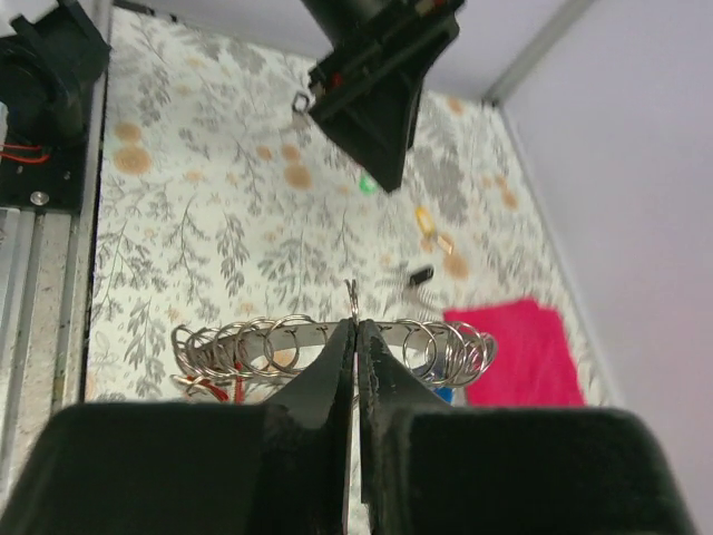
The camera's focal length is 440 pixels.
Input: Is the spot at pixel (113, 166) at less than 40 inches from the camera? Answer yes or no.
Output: yes
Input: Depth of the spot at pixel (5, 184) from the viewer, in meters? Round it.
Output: 0.42 meters
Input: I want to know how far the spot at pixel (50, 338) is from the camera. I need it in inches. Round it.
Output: 15 inches
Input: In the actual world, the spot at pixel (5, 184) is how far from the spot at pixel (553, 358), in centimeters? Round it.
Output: 69 centimeters
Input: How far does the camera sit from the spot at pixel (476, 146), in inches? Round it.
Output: 32 inches
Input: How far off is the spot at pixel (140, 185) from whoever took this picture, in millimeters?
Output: 490 millimeters
